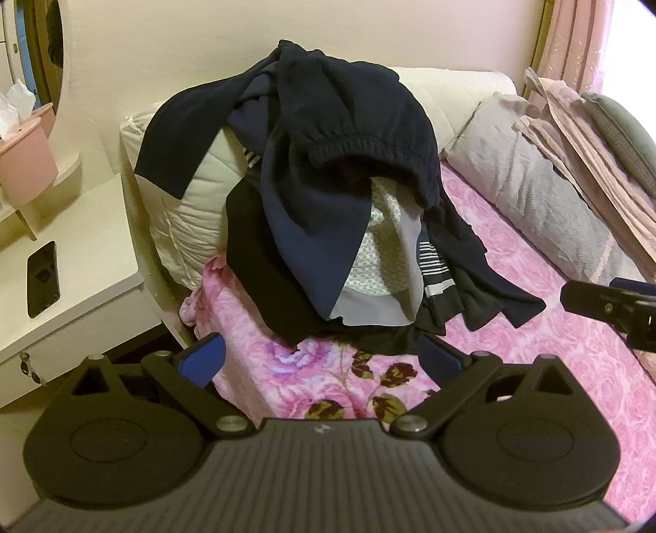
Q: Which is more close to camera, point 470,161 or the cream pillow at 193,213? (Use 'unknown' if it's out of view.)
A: The cream pillow at 193,213
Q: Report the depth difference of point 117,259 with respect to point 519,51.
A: -30.1 inches
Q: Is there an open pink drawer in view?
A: No
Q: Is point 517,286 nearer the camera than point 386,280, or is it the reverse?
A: Point 386,280
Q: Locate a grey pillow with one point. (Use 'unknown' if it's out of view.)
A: 541,197
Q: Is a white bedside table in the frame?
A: Yes
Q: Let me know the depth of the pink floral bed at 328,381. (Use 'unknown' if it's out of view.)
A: 18.5 inches
